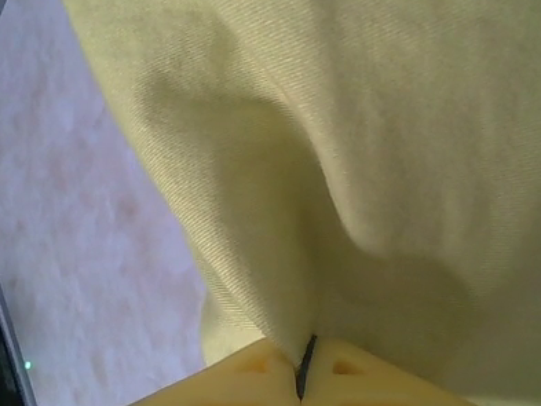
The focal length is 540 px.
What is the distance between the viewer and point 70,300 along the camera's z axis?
40.4cm

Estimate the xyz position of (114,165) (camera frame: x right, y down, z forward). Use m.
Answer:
(-0.102, -0.025, 0.362)

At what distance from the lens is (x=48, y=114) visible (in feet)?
1.401

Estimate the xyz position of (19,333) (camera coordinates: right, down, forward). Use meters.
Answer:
(-0.205, 0.106, 0.462)

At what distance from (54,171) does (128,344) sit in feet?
0.502

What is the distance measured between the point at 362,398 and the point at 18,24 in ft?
1.614

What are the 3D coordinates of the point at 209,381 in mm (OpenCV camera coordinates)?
(-8, 25, 77)

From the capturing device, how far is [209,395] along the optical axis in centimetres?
7.4

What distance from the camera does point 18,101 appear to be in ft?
1.531

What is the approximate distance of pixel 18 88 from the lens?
0.467 meters

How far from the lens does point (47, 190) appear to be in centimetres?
42.8

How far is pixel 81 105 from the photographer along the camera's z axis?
0.392 metres

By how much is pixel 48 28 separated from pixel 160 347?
26.9cm

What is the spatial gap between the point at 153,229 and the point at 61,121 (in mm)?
141

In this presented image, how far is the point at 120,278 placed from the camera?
0.359 meters

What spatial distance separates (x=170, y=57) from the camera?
4.58 inches
